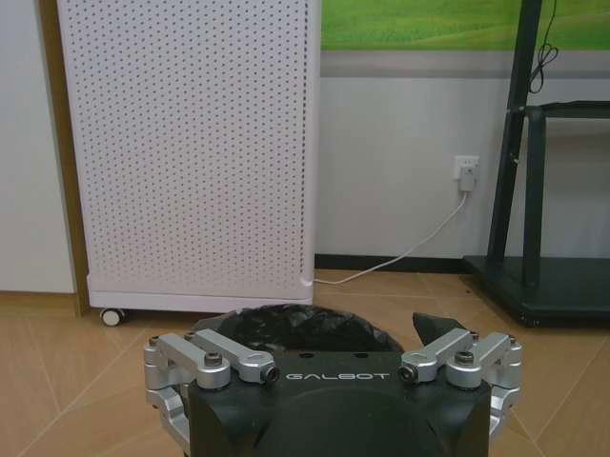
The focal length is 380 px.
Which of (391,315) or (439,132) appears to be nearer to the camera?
(391,315)

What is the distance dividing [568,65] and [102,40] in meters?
1.374

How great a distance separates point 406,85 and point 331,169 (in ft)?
1.250

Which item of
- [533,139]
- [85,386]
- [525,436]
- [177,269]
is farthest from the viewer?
[533,139]

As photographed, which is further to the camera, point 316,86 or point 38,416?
point 316,86

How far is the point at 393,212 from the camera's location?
137.5cm

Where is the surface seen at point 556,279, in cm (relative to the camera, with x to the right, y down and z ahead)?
(74.3, 13.2, 111.4)

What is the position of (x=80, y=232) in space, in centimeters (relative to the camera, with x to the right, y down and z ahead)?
(-57.3, -0.7, 94.3)

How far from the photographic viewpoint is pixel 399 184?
1.349 meters

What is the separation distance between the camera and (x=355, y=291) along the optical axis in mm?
1226

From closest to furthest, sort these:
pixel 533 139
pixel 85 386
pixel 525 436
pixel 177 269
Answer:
1. pixel 525 436
2. pixel 85 386
3. pixel 177 269
4. pixel 533 139

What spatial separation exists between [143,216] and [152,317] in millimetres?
303

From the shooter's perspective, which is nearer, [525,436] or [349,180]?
[525,436]

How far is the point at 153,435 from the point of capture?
60.6 centimetres

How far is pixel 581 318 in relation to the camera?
3.386 ft

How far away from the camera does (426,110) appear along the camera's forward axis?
1.283 m

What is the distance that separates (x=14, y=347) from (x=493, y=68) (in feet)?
5.148

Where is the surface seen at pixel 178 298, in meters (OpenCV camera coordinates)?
(-0.315, 0.155, 0.920)

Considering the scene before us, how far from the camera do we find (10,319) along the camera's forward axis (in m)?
0.976

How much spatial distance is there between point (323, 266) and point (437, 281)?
0.413 m

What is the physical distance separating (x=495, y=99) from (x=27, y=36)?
1.330 meters

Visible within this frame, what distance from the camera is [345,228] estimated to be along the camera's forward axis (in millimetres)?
1401

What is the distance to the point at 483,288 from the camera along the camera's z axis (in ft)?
4.156
